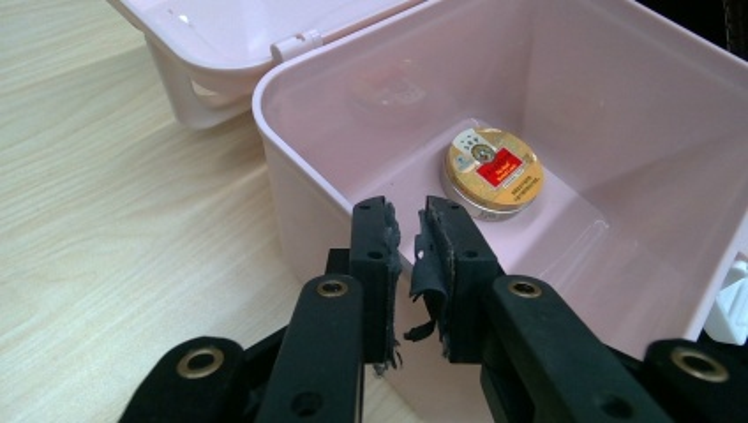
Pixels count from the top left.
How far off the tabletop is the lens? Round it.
It's 22 centimeters up.

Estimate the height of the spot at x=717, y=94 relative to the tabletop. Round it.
Its height is 11 centimeters.

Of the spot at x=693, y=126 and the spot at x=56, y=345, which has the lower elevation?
The spot at x=56, y=345 is lower.

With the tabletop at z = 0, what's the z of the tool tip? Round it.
The tips are 13 centimeters up.

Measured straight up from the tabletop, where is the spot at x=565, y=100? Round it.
It's 6 centimeters up.

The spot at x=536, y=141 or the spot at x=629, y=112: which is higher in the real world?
It's the spot at x=629, y=112.

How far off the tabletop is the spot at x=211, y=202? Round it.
Its height is 0 centimeters.

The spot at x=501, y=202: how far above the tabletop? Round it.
It's 2 centimeters up.

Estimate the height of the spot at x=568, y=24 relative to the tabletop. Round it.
It's 10 centimeters up.

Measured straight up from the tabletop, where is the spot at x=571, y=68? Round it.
Its height is 8 centimeters.

